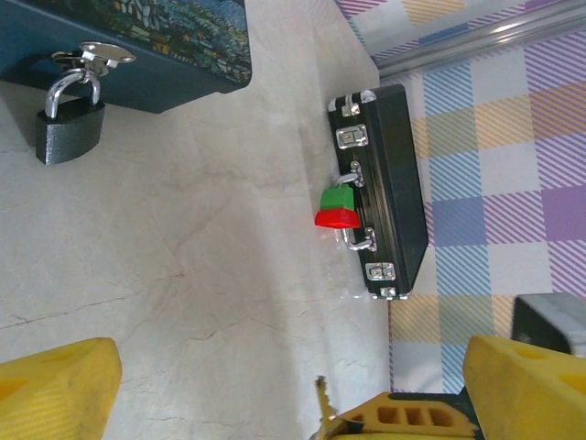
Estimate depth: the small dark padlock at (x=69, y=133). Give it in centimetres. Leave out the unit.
16.8

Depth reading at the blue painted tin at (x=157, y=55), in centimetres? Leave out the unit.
15.4

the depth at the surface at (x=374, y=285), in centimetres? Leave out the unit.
53.2

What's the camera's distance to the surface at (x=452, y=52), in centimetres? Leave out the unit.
68.7

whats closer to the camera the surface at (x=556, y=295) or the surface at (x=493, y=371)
surface at (x=493, y=371)

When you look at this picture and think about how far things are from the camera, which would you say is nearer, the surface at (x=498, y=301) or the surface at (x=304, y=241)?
surface at (x=304, y=241)

